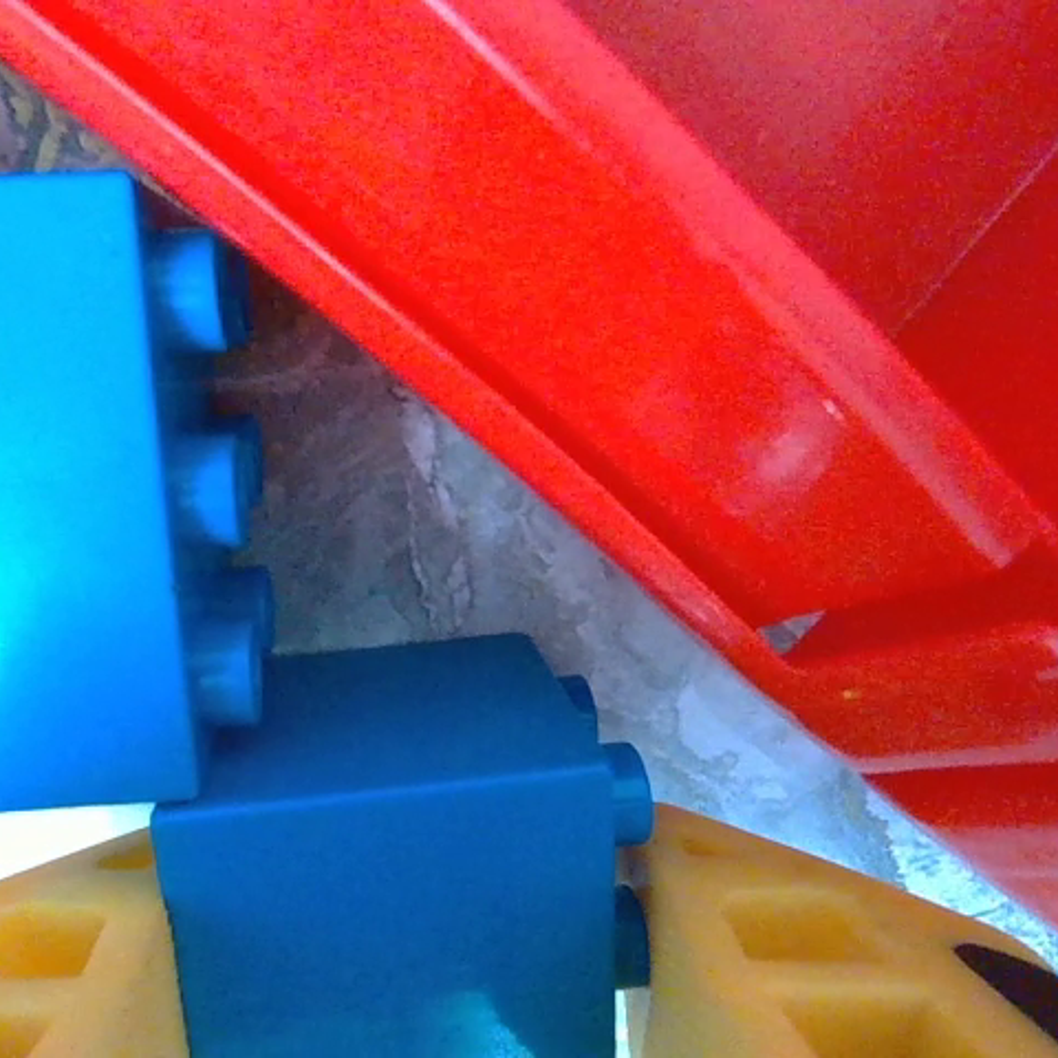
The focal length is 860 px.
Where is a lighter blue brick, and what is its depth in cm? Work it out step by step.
Pixel: (29, 486)
Endpoints: (23, 174), (96, 805)
Apparent size = sqrt((96 - 23)^2 + (805 - 174)^2) = 635 px
Physical size: about 4.7 cm
Depth = focal length * physical size / apparent size = 860 * 4.7 / 635 = 6.4 cm
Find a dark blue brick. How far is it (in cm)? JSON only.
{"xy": [382, 860], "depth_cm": 7.2}
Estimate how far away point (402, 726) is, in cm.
8.1
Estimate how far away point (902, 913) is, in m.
0.067
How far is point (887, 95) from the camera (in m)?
0.088
